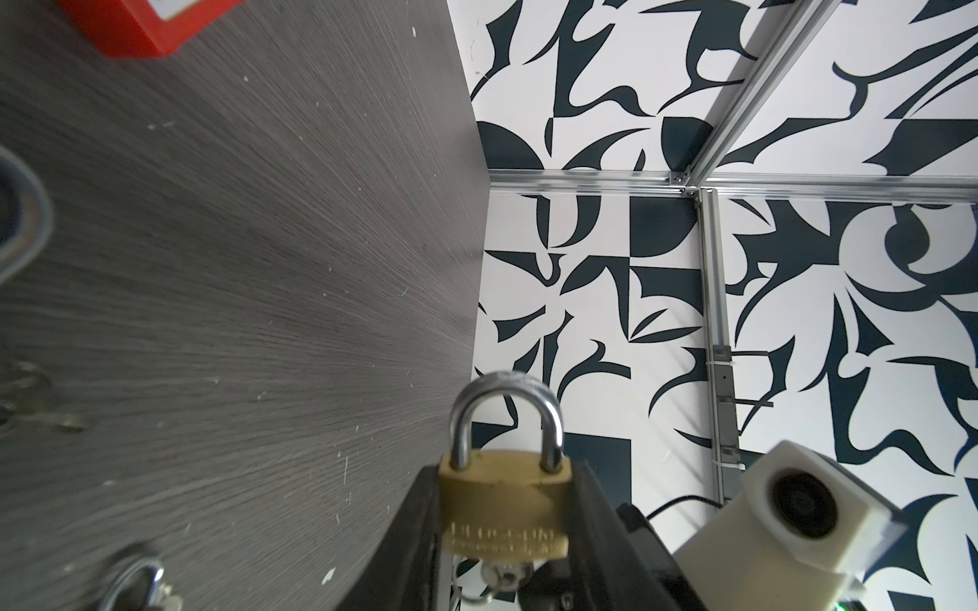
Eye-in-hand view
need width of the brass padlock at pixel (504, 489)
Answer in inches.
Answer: 1.3 in
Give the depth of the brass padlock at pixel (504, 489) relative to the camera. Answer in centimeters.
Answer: 8.5 cm
